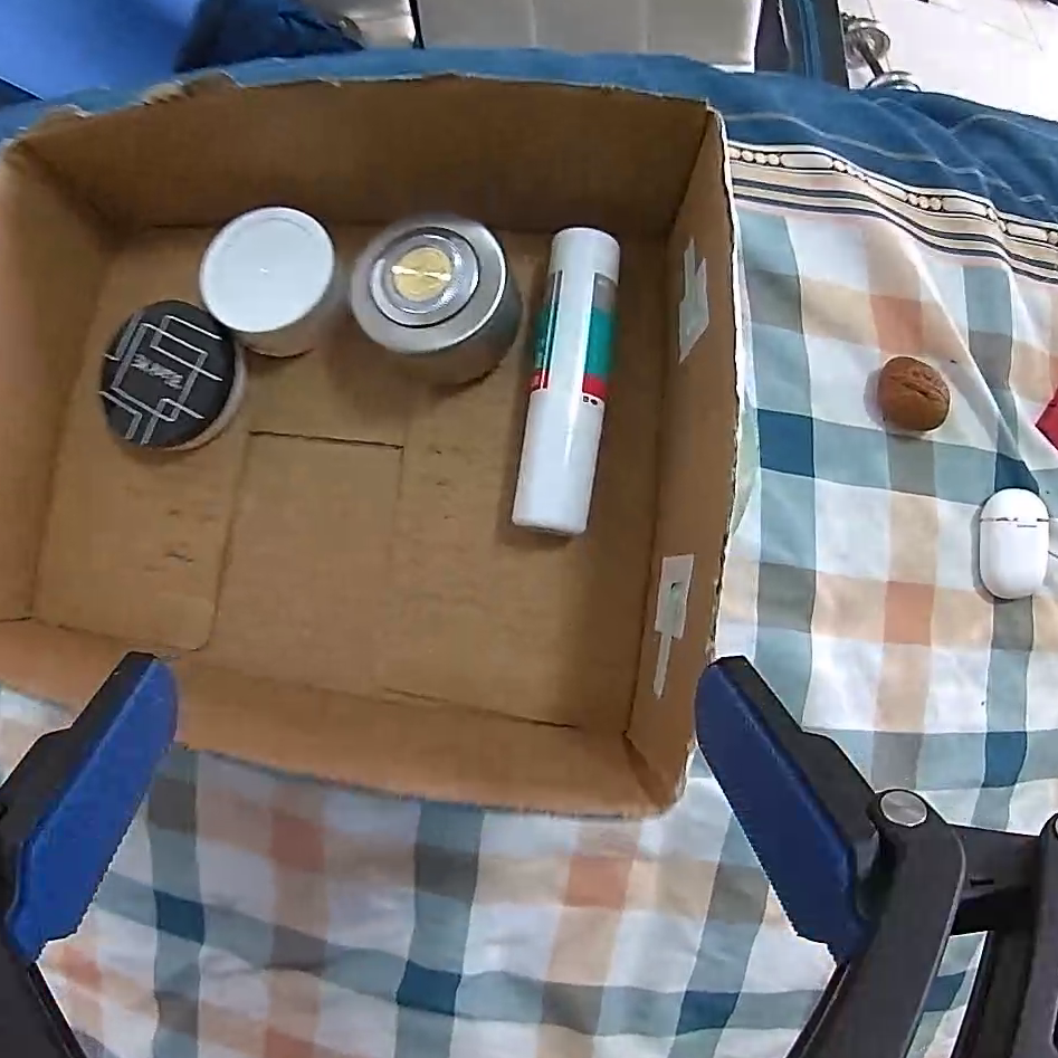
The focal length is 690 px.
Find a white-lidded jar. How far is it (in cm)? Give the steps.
Position in the image: (269, 276)
Endpoints: (228, 329), (323, 228)
Size in pixels = sqrt((323 - 228)^2 + (329 - 228)^2) = 139 px
Actual size: about 6.4 cm
Distance = focal length * actual size / size in pixels = 690 * 6.4 / 139 = 31.8 cm
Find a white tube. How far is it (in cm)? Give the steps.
Position in the image: (569, 379)
Endpoints: (532, 376), (607, 386)
Size in pixels = sqrt((607 - 532)^2 + (386 - 376)^2) = 76 px
Actual size: about 3.2 cm
Distance = focal length * actual size / size in pixels = 690 * 3.2 / 76 = 29.1 cm
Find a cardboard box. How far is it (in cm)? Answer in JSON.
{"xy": [696, 427], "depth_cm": 24.0}
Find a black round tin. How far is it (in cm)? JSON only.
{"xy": [170, 372], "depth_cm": 31.1}
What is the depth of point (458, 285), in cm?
26.8
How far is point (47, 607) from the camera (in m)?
0.33
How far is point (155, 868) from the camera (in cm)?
30.0
